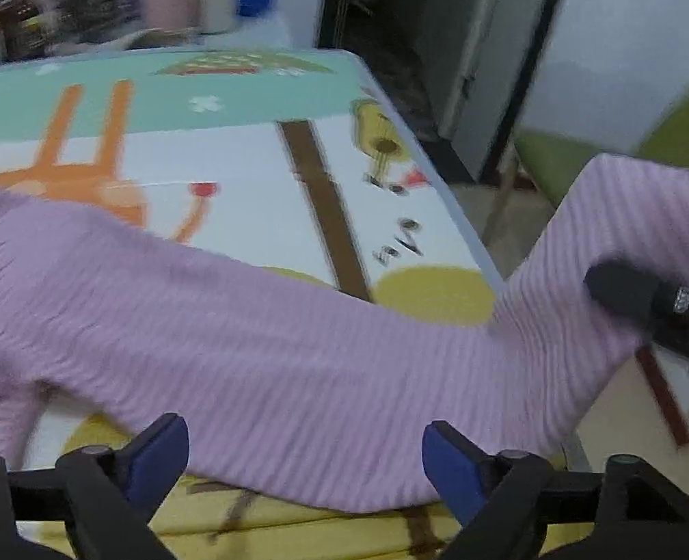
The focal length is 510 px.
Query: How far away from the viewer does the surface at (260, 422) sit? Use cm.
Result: 25.2 centimeters
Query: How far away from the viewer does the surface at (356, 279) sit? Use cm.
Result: 34.6 centimeters
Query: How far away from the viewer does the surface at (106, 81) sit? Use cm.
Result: 51.5 centimeters
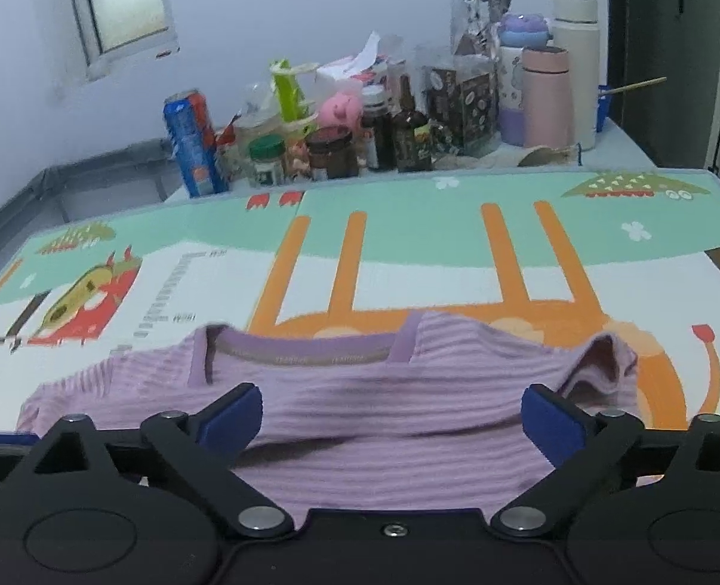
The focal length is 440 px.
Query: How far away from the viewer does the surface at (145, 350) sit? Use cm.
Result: 38.5 centimeters
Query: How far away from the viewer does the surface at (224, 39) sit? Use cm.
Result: 116.1 centimeters
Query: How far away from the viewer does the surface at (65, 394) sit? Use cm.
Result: 31.3 centimeters
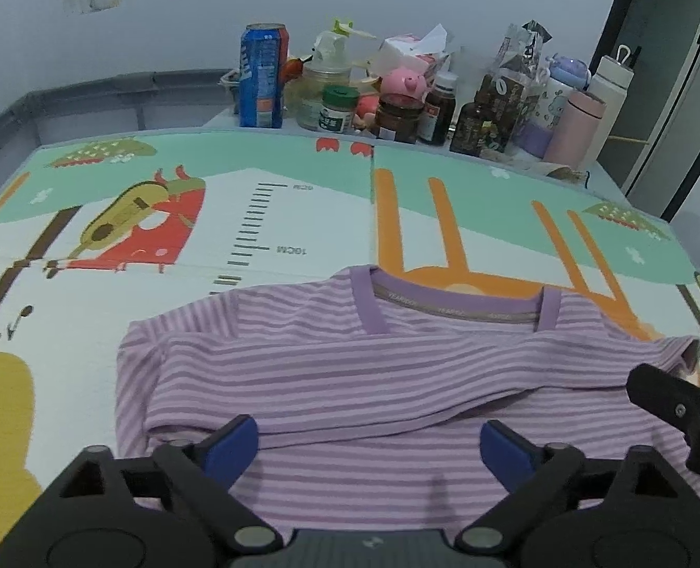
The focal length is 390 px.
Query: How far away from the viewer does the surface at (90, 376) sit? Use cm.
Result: 22.3 centimeters
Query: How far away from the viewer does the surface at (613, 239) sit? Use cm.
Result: 46.7 centimeters
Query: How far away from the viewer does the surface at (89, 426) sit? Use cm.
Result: 19.8 centimeters
